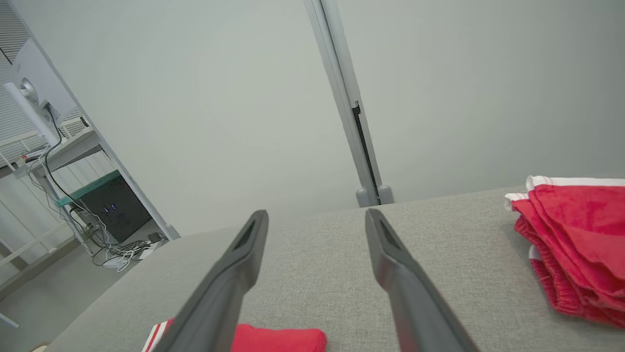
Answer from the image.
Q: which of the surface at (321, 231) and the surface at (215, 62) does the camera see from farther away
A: the surface at (215, 62)
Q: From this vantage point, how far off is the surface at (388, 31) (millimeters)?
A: 546 mm
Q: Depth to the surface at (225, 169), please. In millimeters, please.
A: 888 mm
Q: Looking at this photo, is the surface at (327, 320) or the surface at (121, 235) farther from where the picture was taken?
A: the surface at (121, 235)
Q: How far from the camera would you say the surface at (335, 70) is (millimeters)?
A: 625 mm
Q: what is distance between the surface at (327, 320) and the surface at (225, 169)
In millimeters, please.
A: 737 mm
